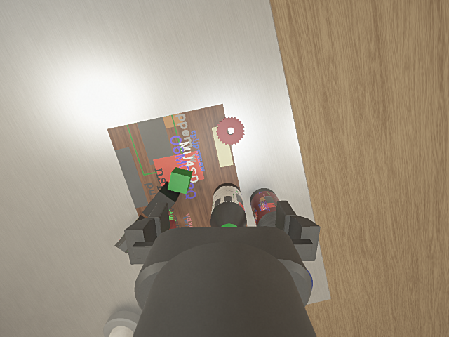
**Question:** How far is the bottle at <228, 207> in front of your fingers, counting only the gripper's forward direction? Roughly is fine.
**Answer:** 4 in

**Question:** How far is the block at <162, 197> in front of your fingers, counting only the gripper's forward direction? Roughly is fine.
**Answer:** 6 in

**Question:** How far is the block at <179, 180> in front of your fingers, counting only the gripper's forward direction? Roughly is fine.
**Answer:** 6 in

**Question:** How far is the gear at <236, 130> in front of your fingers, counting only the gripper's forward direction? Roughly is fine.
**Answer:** 7 in

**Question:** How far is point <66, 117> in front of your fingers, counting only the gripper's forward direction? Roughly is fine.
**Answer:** 8 in

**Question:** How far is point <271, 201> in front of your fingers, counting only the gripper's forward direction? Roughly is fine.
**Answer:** 5 in

